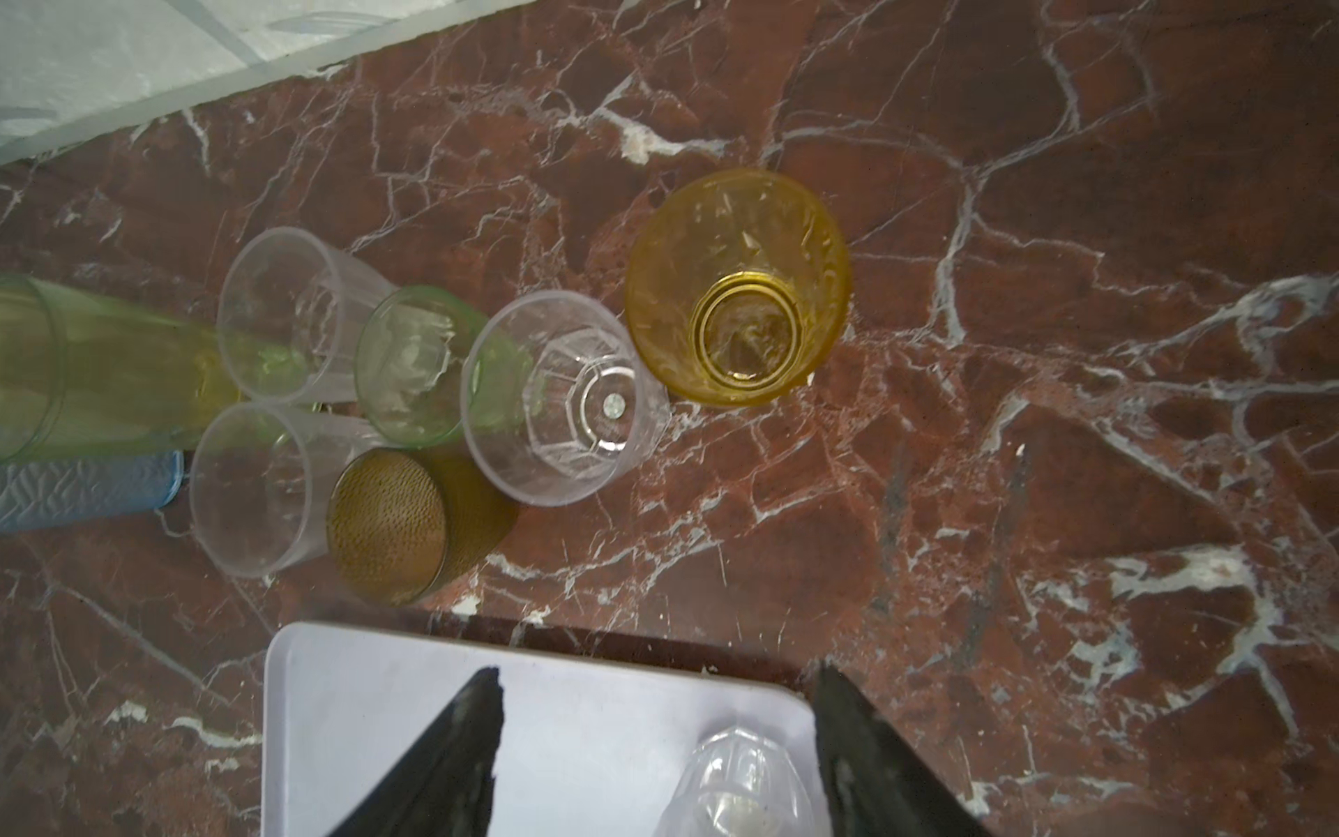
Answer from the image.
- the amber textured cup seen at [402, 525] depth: 23 centimeters
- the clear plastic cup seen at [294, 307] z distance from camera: 27 centimeters
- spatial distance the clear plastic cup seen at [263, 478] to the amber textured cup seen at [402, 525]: 12 centimeters
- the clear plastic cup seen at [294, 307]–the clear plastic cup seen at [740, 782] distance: 35 centimeters
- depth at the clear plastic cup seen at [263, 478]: 28 centimeters
